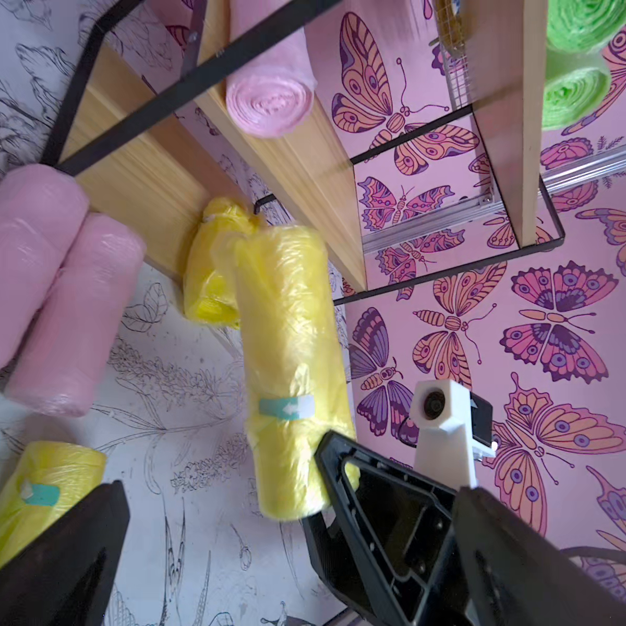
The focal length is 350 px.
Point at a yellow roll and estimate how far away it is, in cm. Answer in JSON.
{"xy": [297, 394], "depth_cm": 16.7}
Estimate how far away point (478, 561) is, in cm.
9.3
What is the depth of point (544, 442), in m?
0.645
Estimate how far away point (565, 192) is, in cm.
77.7
